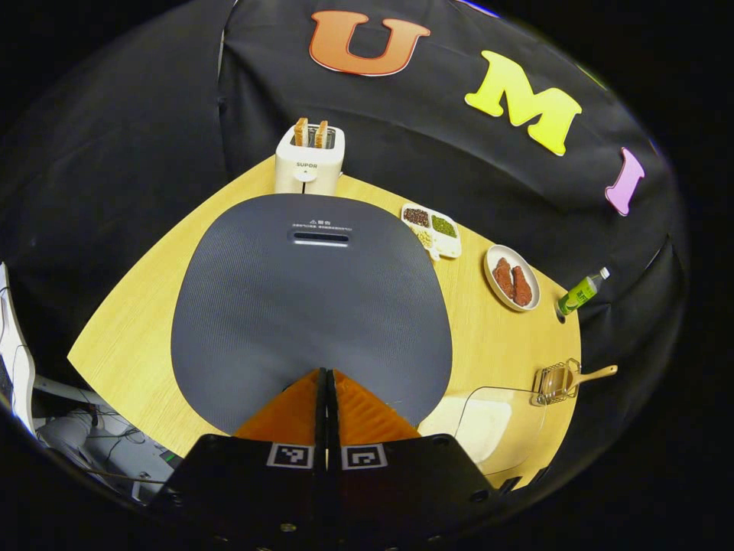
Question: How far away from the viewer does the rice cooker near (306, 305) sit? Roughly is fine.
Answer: 16cm from the camera.

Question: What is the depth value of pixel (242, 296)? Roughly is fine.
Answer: I'd estimate 15cm.

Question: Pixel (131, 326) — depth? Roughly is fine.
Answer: 22cm.

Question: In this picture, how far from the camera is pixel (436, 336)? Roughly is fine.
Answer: Maybe 17cm.

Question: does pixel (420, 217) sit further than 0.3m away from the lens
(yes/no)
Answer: Yes

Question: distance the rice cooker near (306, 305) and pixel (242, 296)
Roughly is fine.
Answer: Looks like 4cm.

